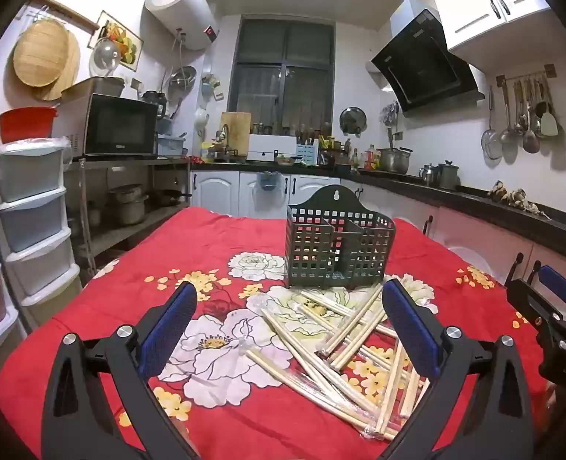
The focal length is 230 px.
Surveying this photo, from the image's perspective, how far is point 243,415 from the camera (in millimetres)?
138

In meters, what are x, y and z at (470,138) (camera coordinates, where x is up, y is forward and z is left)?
(0.526, 0.904, -1.096)

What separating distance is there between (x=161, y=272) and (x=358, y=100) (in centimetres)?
250.5

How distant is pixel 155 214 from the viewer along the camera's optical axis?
131.6 cm

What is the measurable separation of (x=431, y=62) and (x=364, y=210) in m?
1.327

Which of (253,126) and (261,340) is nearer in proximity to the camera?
(261,340)

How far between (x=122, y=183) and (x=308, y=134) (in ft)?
6.006

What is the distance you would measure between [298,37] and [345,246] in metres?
2.839

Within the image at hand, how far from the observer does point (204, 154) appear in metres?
2.142

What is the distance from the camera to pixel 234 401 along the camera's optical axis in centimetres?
15.0

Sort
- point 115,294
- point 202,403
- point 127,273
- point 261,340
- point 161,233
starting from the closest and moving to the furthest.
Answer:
point 202,403 < point 261,340 < point 115,294 < point 127,273 < point 161,233

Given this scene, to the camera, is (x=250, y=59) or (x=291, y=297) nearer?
(x=291, y=297)

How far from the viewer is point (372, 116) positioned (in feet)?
6.969

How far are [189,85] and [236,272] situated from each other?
213.2cm

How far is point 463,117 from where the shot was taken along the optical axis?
929 millimetres

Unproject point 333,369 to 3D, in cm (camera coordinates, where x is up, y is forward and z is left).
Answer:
(-13.9, 19.1, -4.9)

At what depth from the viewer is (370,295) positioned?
0.327 m

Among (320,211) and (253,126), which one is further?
(253,126)

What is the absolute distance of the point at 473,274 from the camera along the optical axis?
36.2cm

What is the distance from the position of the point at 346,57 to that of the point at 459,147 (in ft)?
5.794

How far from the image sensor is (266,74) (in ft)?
7.086

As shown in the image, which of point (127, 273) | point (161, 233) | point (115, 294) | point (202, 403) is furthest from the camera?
point (161, 233)

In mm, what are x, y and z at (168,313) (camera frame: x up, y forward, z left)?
(-35, 81, 47)
